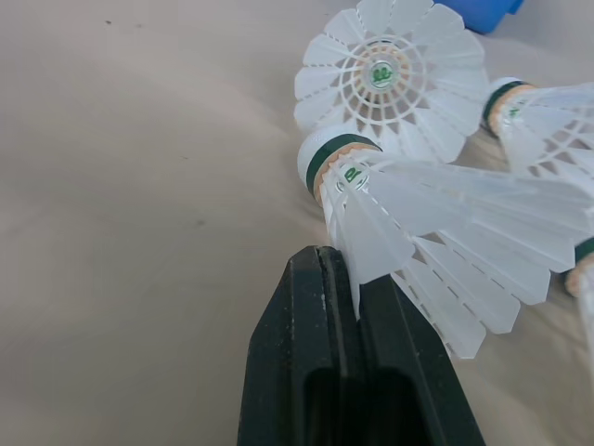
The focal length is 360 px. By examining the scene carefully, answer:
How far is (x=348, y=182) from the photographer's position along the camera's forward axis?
0.344 ft

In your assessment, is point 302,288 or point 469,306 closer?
point 302,288

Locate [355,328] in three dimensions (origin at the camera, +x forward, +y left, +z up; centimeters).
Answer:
(6.3, -1.0, -1.8)

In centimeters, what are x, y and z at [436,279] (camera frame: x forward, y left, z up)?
(10.2, -3.8, -1.5)

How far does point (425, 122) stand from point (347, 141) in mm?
44

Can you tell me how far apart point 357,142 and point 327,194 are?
3.0 centimetres

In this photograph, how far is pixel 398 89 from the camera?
153mm

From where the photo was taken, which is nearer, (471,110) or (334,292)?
(334,292)

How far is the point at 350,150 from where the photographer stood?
0.412 feet

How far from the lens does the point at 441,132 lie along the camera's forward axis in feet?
0.497

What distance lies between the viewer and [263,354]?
61 mm

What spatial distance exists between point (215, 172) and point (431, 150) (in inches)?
3.50

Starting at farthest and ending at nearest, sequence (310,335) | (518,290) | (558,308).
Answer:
(558,308), (518,290), (310,335)

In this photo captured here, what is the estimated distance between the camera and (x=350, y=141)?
13.2cm

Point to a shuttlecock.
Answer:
(418, 209)

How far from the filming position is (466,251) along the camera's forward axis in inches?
3.83

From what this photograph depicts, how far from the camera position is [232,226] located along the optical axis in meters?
0.119

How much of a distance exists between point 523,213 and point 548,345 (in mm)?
57
